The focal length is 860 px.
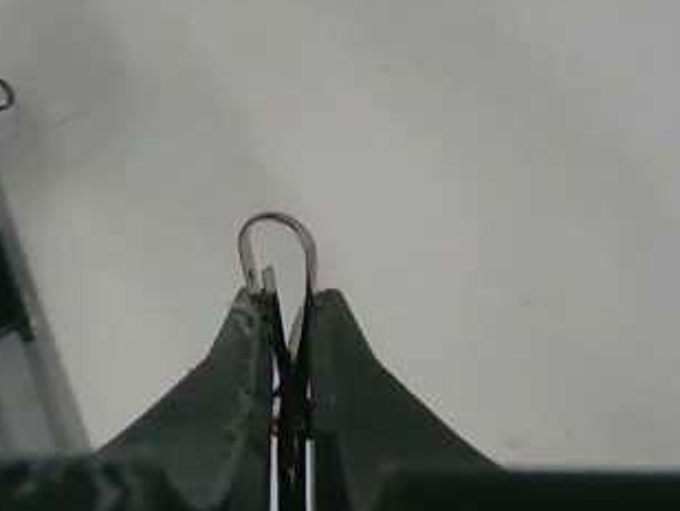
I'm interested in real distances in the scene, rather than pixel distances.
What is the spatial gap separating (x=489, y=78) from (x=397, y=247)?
14.3cm

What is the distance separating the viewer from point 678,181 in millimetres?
517

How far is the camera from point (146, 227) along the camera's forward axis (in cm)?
54.1

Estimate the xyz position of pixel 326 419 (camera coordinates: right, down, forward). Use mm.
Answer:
(-1, 17, 90)

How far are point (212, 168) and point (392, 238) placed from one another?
131 mm

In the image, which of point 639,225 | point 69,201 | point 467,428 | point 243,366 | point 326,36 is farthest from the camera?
point 326,36

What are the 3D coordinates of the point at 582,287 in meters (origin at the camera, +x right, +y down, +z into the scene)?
(0.136, 0.018, 0.491)

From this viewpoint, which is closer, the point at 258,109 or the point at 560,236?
the point at 560,236

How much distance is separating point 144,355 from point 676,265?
0.308 metres

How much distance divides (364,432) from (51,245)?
49.4cm

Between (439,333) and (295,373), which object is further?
(439,333)

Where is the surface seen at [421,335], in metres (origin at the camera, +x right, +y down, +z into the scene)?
(0.045, 0.045, 0.487)

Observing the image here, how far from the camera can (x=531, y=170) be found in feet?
1.749

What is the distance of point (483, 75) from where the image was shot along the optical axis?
1.881ft

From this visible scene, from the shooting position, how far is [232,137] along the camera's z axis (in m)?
0.569

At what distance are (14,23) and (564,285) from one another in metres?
0.457

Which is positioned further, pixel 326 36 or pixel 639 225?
pixel 326 36

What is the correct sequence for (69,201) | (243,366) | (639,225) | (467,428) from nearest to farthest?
1. (243,366)
2. (467,428)
3. (639,225)
4. (69,201)

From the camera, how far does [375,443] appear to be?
0.273 feet

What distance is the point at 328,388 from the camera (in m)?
0.098

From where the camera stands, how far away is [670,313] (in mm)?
478

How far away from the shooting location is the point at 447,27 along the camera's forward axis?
59.8 cm

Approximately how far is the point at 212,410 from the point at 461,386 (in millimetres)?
391
